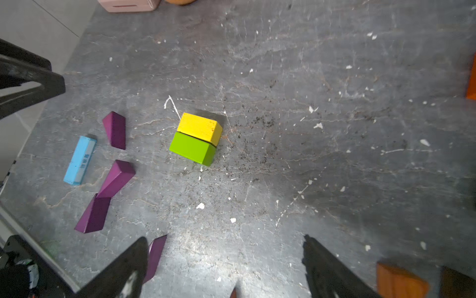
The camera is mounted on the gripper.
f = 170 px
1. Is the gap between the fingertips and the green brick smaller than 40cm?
yes
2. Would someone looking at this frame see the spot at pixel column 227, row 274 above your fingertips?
no
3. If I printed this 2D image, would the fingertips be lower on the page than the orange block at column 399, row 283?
no
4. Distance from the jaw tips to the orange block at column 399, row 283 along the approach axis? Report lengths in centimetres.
2.3cm
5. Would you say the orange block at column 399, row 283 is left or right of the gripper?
right
